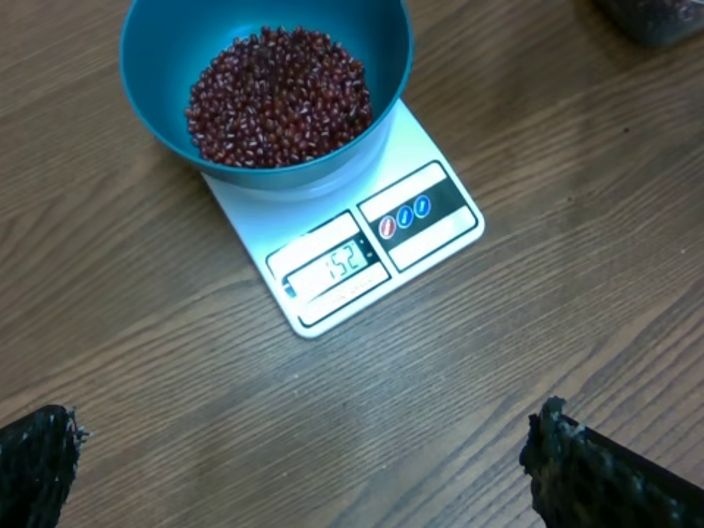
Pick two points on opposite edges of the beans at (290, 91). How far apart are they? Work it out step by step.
Actual size ≈ 12.2 cm
Endpoints: (187, 118), (362, 74)
Apparent size = √((362 − 187)² + (118 − 74)²) = 180 px
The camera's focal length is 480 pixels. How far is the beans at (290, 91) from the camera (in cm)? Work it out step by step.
Depth = focal length × actual size / apparent size = 480 × 12.2 / 180 = 32.5 cm
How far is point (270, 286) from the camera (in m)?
0.32
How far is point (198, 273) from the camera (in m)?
0.34
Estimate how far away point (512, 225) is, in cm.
34.4
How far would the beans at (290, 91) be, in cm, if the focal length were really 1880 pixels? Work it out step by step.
Depth = focal length × actual size / apparent size = 1880 × 12.2 / 180 = 127.4 cm
